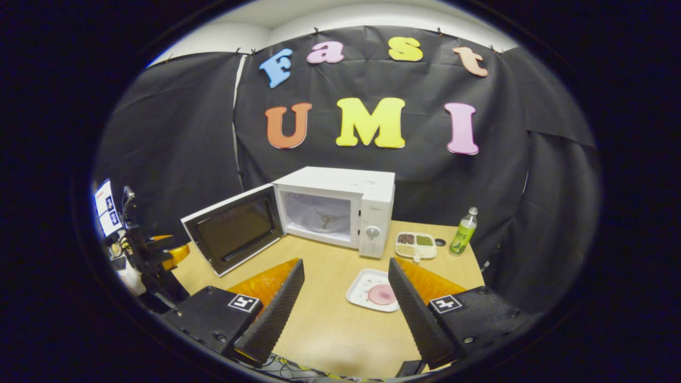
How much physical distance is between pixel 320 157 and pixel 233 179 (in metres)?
0.55

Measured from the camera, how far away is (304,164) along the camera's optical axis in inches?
36.26

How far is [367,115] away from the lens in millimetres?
746

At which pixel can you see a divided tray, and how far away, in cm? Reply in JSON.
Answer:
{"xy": [415, 244], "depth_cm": 57.6}

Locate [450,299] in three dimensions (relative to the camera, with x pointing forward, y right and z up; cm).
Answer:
(6.3, 6.0, -6.5)

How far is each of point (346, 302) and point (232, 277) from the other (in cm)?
38.4

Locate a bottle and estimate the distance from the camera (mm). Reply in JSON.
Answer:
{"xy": [463, 231], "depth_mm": 450}

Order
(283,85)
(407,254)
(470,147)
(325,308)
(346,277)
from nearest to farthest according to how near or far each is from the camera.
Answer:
(325,308) < (346,277) < (407,254) < (470,147) < (283,85)

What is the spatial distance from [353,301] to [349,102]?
932 millimetres

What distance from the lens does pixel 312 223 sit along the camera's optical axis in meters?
0.68

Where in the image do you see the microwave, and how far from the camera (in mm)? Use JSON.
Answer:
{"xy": [340, 205], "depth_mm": 683}

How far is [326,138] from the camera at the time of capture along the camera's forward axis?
0.85 meters

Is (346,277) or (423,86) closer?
(346,277)

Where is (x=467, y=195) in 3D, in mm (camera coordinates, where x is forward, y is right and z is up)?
(686, 631, 4)

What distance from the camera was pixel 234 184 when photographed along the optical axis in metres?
0.87

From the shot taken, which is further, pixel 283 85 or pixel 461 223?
pixel 283 85

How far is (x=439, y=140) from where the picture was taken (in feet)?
2.17

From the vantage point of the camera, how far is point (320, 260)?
1.760ft

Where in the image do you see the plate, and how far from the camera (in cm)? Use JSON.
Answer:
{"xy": [372, 290], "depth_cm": 40.2}

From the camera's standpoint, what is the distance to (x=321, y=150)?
88.2 centimetres

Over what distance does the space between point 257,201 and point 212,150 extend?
65.6 cm
